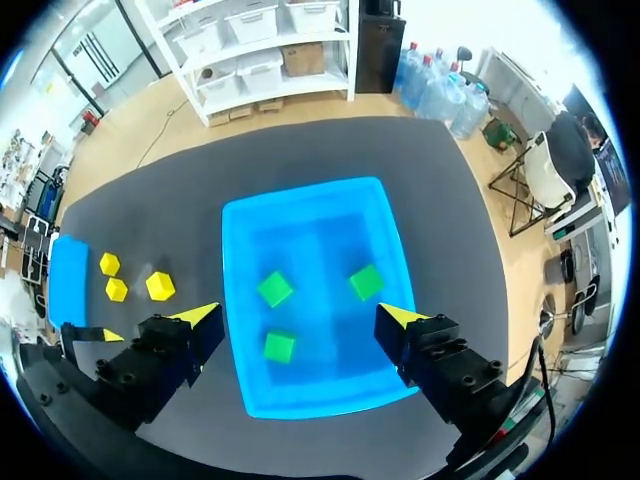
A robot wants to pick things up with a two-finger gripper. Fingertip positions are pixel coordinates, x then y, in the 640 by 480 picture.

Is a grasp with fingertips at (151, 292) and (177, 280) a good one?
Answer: Yes

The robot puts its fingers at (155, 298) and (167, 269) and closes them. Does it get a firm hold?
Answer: Yes

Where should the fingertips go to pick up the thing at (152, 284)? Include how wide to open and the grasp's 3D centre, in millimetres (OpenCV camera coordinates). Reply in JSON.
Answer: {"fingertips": [[164, 264], [164, 310]], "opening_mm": 70, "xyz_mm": [-215, 80, 257]}

